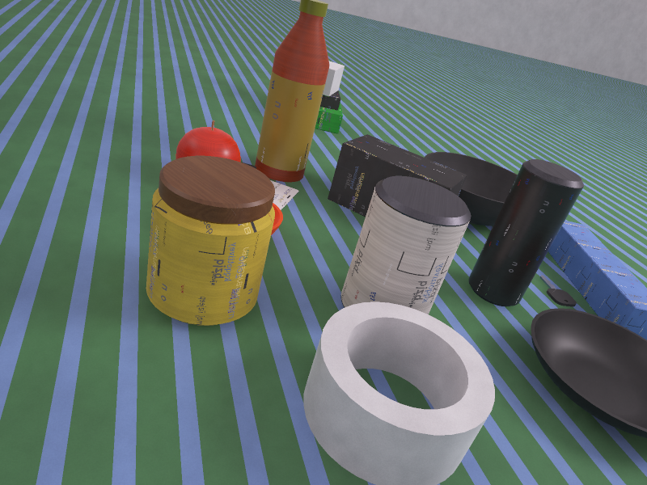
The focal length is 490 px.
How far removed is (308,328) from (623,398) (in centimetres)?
25.5

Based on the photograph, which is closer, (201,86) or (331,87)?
(331,87)

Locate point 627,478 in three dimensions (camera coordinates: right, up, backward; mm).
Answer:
(199, -155, -318)

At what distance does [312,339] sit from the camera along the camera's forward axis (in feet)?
1.185

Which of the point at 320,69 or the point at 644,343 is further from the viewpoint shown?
the point at 320,69

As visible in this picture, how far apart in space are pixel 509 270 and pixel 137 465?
0.341 metres

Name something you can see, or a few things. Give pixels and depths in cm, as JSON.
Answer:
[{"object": "can", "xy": [524, 231], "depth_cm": 42.5}, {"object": "box", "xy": [601, 277], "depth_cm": 50.1}, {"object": "key", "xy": [558, 294], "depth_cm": 50.8}]

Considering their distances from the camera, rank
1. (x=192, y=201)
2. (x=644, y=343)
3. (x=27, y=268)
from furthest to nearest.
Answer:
(x=644, y=343)
(x=27, y=268)
(x=192, y=201)

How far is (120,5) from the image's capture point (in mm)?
1369

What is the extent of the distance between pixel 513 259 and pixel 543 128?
3.308ft

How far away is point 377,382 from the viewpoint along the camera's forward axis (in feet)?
1.113

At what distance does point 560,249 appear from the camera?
57.9 centimetres

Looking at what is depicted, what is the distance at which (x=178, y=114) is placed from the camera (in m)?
0.712

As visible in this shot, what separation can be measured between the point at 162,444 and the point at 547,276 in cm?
44.8

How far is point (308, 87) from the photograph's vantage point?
1.772 ft

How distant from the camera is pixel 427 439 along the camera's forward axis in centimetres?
25.0

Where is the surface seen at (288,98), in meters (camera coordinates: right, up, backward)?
(-0.039, 0.162, -0.544)

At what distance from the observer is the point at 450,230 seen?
1.108 feet
